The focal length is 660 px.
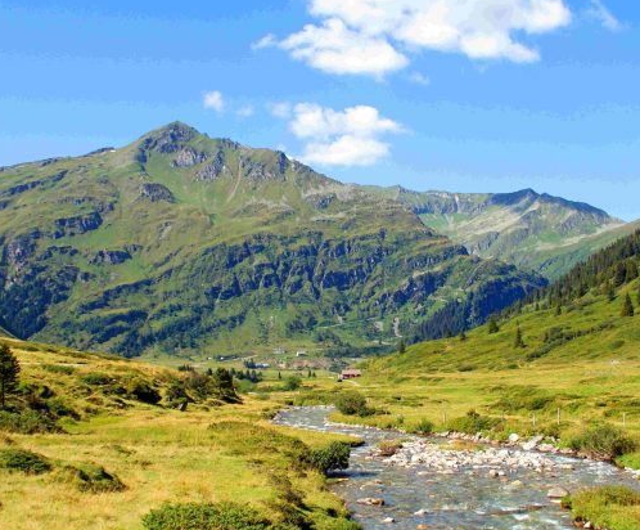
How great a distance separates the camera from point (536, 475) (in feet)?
167

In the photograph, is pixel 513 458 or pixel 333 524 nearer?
pixel 333 524

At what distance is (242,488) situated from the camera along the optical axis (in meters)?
36.4

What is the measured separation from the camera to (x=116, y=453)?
44.8m

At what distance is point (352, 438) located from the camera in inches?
3050

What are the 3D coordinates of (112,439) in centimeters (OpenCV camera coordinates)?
(-1724, 1460, 5628)

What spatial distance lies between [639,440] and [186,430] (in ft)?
135

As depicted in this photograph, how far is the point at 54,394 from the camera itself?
251 ft

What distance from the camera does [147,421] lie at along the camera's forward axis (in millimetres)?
69901

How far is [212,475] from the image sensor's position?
132ft

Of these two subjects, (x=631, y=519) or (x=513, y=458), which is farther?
(x=513, y=458)

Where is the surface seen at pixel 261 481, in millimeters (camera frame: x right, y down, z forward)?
(-3438, 12946, 39676)

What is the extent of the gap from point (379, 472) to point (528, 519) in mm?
18489

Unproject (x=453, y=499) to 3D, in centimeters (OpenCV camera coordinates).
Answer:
(873, 1540, 4292)

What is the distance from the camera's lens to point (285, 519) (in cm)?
3055

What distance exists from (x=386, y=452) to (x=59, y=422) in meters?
30.9

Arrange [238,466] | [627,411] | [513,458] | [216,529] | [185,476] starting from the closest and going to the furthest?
1. [216,529]
2. [185,476]
3. [238,466]
4. [513,458]
5. [627,411]

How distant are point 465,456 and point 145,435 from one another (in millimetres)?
29448

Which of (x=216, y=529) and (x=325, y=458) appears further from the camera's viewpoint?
(x=325, y=458)

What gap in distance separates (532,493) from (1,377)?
45.7 m

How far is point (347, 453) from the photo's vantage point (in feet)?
183

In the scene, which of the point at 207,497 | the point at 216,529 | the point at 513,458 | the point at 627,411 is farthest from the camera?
the point at 627,411

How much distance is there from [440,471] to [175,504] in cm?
3138
